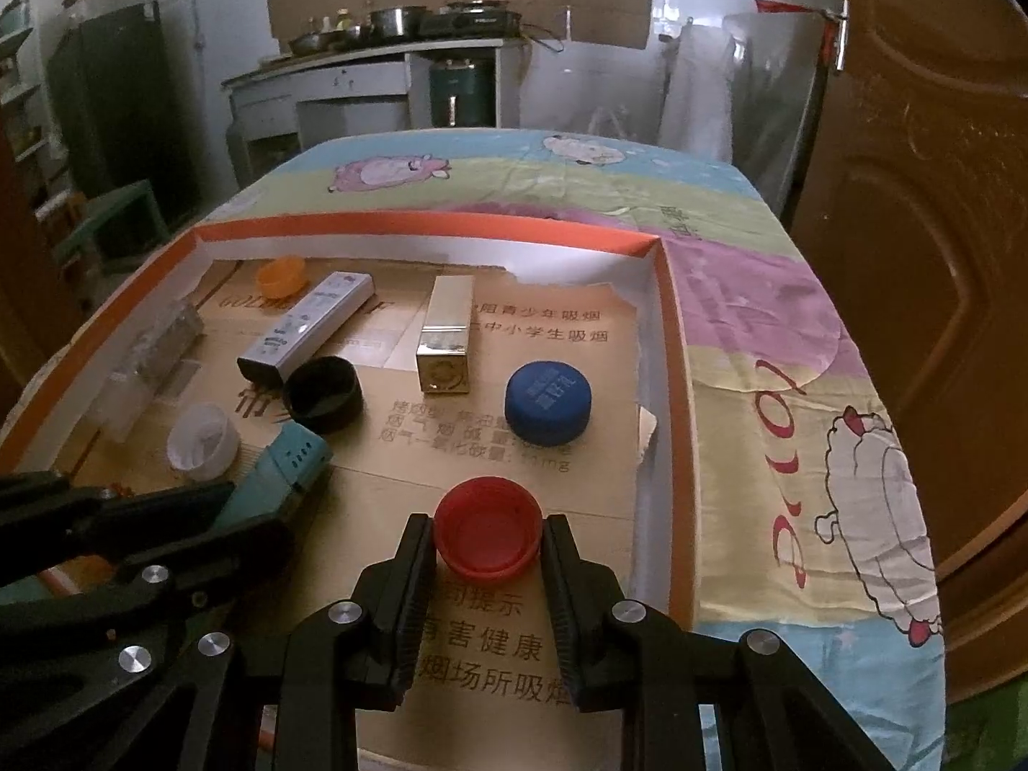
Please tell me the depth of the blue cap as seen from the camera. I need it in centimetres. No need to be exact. 15
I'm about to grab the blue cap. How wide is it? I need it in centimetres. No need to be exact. 3
